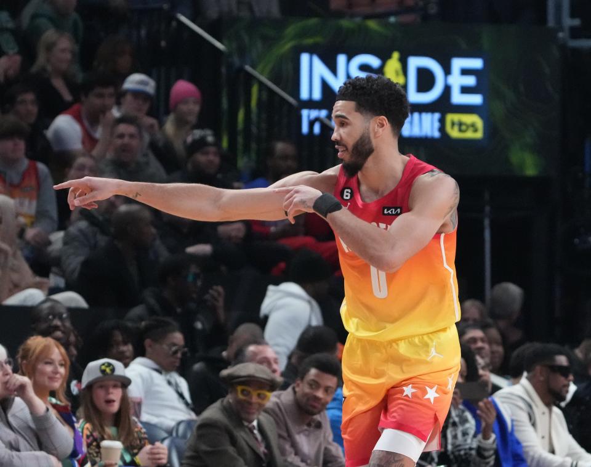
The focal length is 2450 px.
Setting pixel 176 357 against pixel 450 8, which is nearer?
pixel 176 357

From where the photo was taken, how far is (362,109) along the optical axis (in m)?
10.4

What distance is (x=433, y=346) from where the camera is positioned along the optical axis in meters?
10.2

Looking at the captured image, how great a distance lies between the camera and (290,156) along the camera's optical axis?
24.0 metres

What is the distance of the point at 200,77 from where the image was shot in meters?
26.9

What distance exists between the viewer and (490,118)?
93.5ft

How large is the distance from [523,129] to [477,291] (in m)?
2.53

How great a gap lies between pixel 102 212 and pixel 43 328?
3634 mm

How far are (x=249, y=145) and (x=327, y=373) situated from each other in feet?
35.6

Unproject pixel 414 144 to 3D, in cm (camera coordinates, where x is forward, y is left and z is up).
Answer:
(2775, -135, 101)

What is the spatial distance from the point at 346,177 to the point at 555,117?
18.8 metres

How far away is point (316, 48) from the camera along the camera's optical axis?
27674 millimetres

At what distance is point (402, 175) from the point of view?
1044 centimetres

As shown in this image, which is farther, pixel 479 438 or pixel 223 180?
pixel 223 180

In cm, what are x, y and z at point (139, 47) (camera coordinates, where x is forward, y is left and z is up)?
(2658, 169, 202)

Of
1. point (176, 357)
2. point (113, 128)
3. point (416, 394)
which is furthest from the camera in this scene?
point (113, 128)

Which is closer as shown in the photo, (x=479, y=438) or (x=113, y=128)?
(x=479, y=438)

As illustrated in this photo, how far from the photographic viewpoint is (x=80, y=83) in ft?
75.0

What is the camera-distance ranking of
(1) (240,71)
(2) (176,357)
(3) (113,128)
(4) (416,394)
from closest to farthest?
(4) (416,394) < (2) (176,357) < (3) (113,128) < (1) (240,71)

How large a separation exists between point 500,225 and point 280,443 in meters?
14.4

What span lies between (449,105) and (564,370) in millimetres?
9357

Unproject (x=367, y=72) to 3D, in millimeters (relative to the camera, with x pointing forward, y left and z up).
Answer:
(27846, -815, 1829)

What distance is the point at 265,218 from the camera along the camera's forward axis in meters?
11.0
